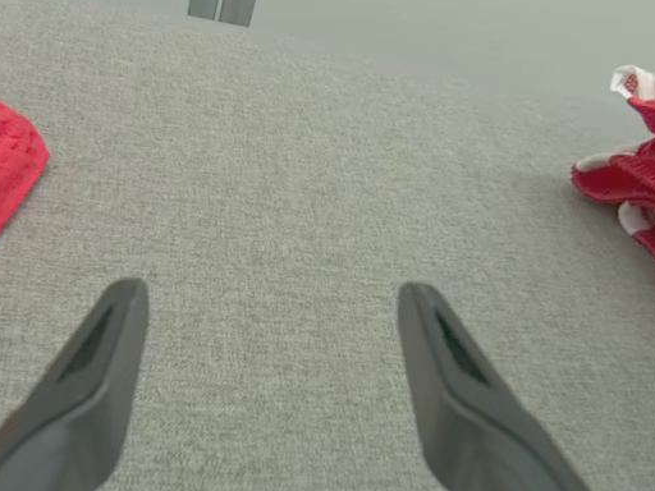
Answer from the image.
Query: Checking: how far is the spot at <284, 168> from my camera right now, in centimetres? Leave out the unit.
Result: 27.0
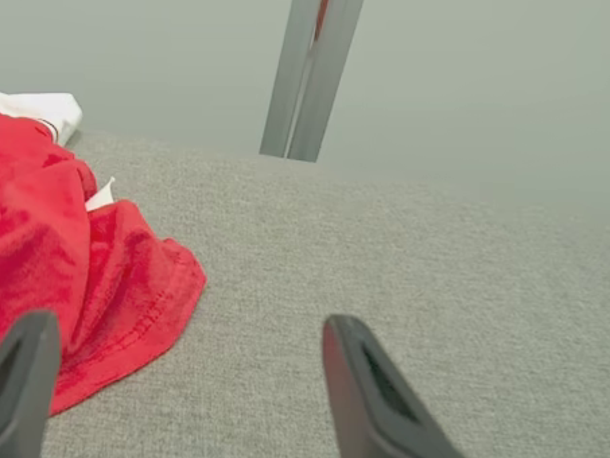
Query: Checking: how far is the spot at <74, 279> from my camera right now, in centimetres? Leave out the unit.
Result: 23.9
